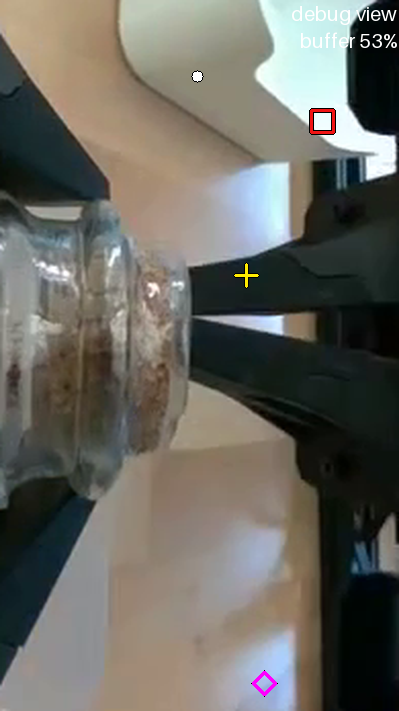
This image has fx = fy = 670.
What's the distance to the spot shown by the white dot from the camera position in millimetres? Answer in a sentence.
The distance from the camera to the spot shown by the white dot is 304 millimeters.

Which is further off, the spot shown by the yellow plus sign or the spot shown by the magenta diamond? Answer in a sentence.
Of the spot shown by the yellow plus sign and the spot shown by the magenta diamond, the one with the larger depth is the spot shown by the magenta diamond.

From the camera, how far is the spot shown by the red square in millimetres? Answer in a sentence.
The range from the camera to the spot shown by the red square is 430 millimeters.

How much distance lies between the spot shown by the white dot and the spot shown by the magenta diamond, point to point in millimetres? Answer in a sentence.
The direct distance between the spot shown by the white dot and the spot shown by the magenta diamond works out to 344 millimeters.

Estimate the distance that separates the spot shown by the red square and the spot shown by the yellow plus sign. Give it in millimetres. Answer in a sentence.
Measured point to point, the spot shown by the red square and the spot shown by the yellow plus sign are 348 millimeters apart.

